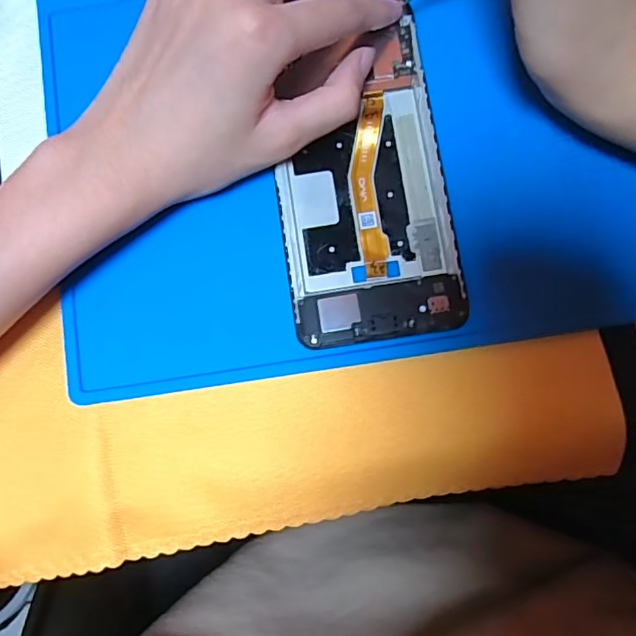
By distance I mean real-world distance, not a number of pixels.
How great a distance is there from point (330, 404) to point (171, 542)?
90mm

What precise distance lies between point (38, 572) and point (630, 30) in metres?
0.310

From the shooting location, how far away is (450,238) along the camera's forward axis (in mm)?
224

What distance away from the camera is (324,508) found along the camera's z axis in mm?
227

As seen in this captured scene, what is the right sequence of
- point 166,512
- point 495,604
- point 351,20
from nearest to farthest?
1. point 351,20
2. point 166,512
3. point 495,604

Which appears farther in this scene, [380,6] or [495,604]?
[495,604]

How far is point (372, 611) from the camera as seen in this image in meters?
0.348

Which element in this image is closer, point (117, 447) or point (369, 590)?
point (117, 447)

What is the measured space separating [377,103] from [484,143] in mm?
50

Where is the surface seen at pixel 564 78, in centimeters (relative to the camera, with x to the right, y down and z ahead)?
(8.8, -8.6, 19.2)

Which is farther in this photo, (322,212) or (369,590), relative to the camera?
(369,590)

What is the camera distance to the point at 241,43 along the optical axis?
18.3 cm

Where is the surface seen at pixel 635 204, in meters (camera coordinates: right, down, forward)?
(0.135, -0.049, 0.230)

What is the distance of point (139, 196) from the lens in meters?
0.208

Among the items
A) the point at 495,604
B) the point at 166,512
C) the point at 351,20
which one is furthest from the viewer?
the point at 495,604

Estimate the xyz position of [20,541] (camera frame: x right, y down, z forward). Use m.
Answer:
(-0.129, 0.097, 0.230)

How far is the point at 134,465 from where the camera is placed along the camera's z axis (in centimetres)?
22.8

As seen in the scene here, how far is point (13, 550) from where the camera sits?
231mm

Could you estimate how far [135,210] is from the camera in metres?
0.211

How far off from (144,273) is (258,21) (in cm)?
11.5

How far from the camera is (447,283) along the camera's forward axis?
0.220 meters

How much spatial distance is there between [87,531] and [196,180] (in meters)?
0.156
